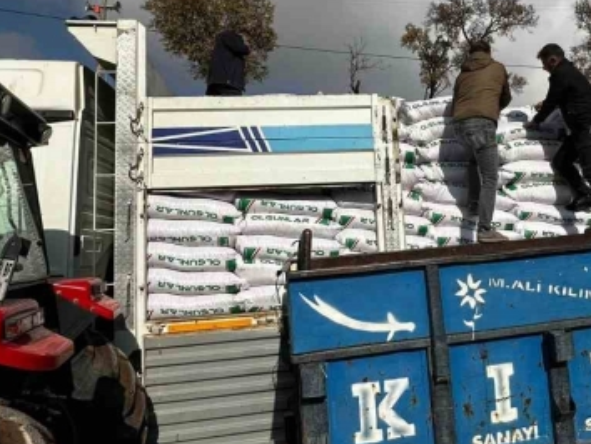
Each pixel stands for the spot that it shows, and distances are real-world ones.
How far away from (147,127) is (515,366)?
3001mm

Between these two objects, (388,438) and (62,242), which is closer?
(388,438)

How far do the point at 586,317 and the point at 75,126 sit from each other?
4.07 meters

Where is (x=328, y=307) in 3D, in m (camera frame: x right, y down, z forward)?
(0.14, 0.33, 2.27)

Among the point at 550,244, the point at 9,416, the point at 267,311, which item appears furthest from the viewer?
the point at 267,311

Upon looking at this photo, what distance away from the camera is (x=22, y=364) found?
231cm

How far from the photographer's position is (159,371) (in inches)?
159

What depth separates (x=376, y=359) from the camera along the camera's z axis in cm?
230

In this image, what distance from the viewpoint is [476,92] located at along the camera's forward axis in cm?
432

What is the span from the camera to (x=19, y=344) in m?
2.39

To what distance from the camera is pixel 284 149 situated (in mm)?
4211

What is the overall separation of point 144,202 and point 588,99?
3.39 meters

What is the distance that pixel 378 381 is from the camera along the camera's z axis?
7.55 feet

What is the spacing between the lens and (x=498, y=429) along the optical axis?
7.54ft

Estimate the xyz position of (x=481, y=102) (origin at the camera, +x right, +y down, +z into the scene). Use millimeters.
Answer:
(1434, -919, 4276)

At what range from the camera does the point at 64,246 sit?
4.73 meters

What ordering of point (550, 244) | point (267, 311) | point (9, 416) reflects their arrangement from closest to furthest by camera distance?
point (9, 416)
point (550, 244)
point (267, 311)

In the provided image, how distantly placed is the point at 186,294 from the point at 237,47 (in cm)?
257

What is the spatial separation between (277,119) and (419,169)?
3.85 ft

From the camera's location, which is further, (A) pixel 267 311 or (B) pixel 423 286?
(A) pixel 267 311

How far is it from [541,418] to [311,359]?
0.98 m

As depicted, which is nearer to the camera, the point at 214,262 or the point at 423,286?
the point at 423,286

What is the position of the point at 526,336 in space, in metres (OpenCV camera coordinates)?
(0.96, 0.47, 2.31)
